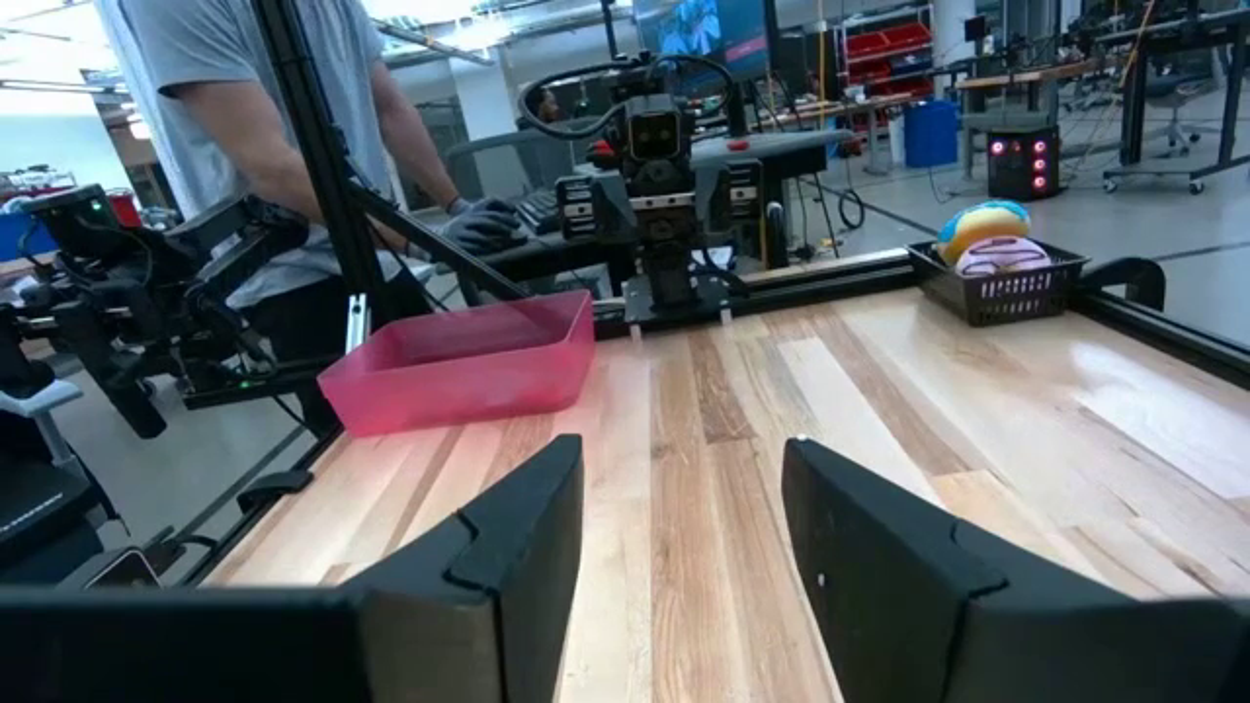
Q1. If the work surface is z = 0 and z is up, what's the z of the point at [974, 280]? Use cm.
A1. 4.4

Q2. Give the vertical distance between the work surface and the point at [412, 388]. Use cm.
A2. 4.3

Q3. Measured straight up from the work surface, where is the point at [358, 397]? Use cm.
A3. 4.2

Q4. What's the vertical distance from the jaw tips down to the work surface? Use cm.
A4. 19.2

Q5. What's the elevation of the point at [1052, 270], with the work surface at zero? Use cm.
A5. 4.2

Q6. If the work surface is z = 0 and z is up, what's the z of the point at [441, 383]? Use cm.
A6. 4.4

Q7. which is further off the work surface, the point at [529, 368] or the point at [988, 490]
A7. point at [529, 368]

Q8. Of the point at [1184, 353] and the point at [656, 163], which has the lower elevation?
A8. point at [1184, 353]

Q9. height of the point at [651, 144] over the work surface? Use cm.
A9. 21.5

